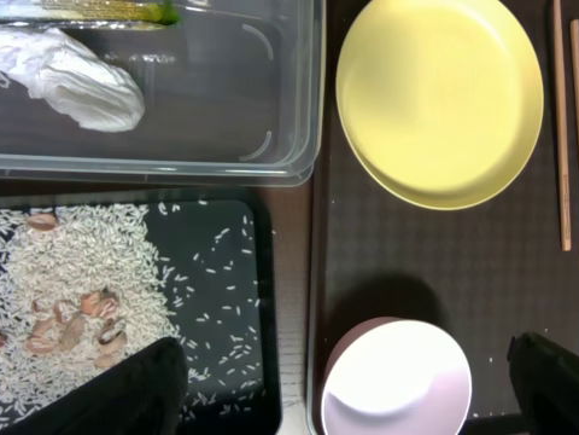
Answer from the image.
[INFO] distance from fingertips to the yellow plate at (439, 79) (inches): 11.6
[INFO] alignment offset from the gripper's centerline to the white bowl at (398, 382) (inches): right 1.8 / down 7.8
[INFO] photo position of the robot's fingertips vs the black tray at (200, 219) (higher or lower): lower
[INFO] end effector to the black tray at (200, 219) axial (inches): 7.4
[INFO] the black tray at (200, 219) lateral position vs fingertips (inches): left 4.2
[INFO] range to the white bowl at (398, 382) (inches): 13.1
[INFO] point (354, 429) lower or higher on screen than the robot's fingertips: lower
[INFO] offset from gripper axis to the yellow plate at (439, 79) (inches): right 3.2 / up 1.2
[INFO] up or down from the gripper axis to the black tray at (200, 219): down
